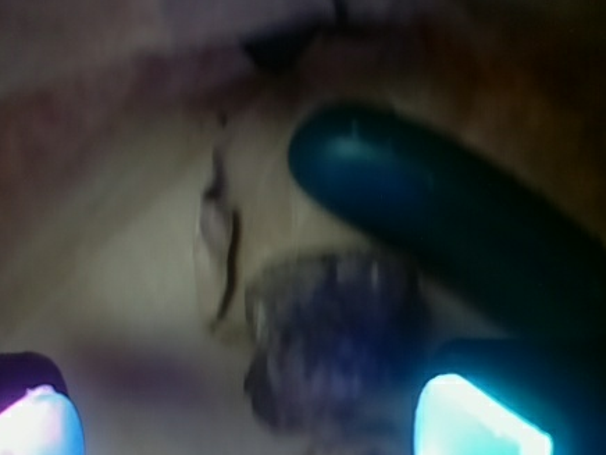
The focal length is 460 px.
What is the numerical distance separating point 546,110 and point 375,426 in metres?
0.074

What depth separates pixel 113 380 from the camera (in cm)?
9.6

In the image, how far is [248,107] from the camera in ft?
0.338

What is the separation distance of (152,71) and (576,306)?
9.7 centimetres

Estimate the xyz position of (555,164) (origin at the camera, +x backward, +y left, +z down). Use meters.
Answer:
(-0.100, -0.052, -0.013)

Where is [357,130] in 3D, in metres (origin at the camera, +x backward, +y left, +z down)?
(-0.085, -0.010, -0.018)

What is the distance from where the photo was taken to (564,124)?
0.098 metres

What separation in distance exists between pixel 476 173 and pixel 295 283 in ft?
0.125

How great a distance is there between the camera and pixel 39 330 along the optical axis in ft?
0.315

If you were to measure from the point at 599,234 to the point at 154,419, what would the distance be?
0.102 metres

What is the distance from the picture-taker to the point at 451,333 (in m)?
0.102

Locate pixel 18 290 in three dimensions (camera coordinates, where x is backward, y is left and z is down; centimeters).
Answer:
(-9.7, 6.5, 1.5)

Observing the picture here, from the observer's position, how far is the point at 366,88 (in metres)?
0.101

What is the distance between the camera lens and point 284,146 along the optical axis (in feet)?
0.336

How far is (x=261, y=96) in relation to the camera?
0.339 ft

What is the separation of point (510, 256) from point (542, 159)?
0.027m

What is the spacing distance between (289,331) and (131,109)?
0.061 m

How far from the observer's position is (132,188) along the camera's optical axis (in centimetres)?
10.1
